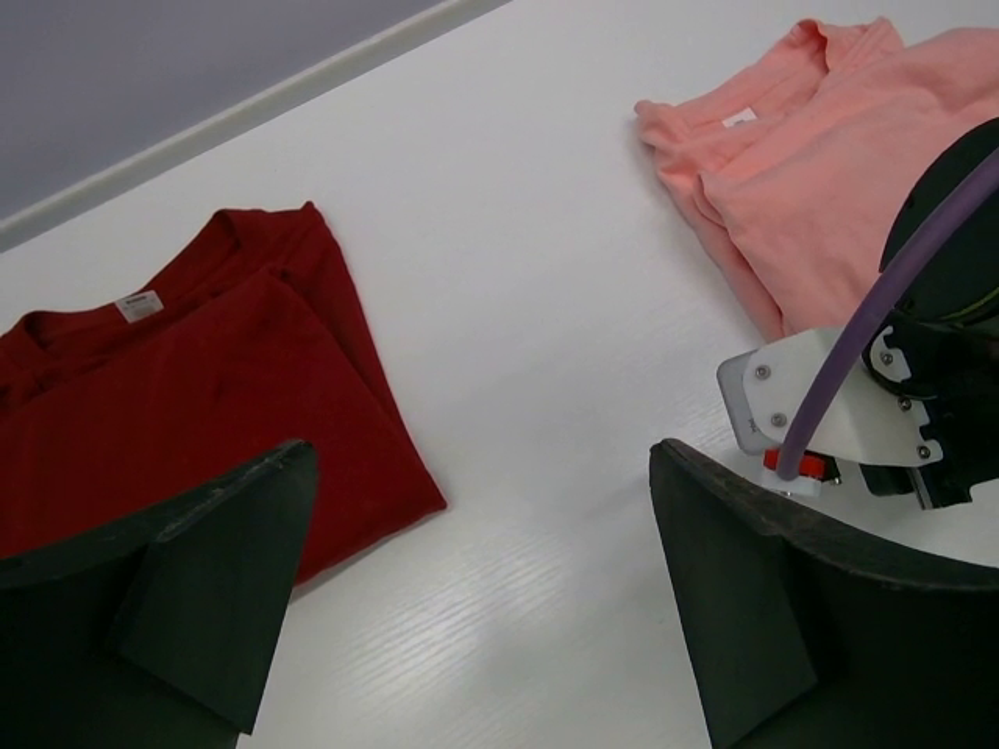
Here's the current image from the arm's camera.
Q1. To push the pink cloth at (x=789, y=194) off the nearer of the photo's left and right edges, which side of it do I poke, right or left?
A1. Left.

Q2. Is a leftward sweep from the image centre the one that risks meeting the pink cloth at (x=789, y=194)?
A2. No.

